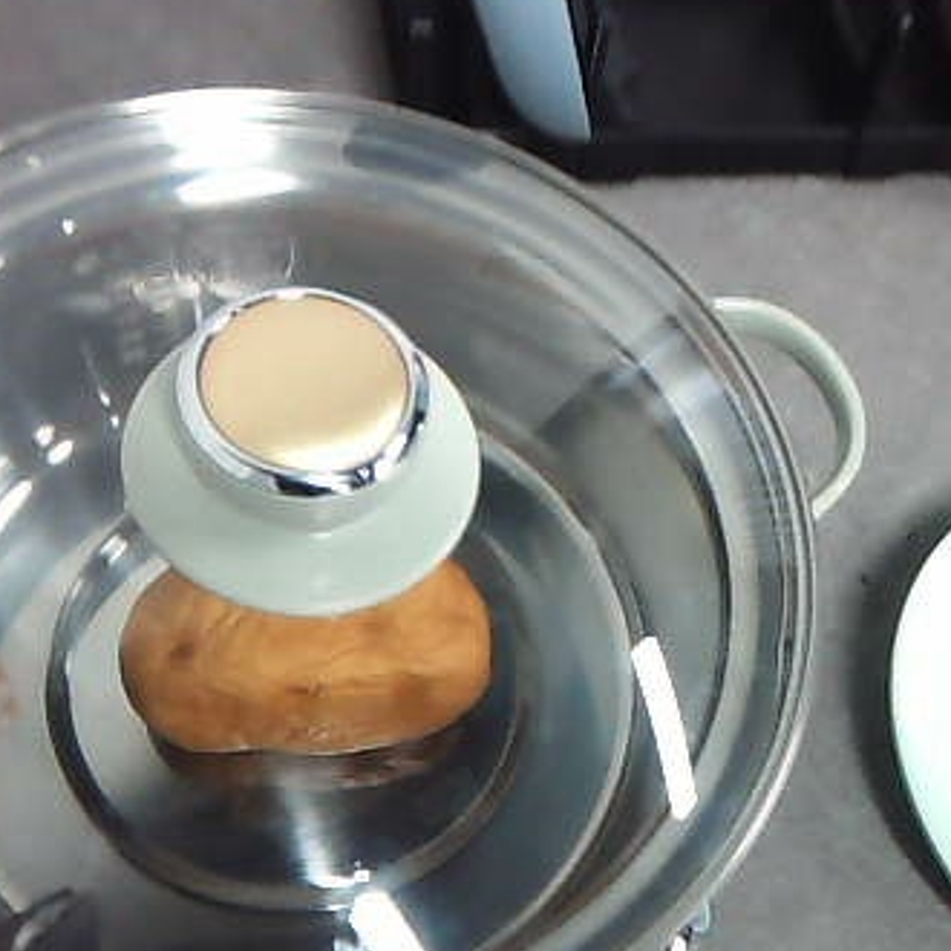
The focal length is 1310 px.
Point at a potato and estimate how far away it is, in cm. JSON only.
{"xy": [226, 678], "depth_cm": 32.4}
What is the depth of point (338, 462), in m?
0.241
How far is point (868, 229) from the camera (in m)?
0.557
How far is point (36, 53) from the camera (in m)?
0.507
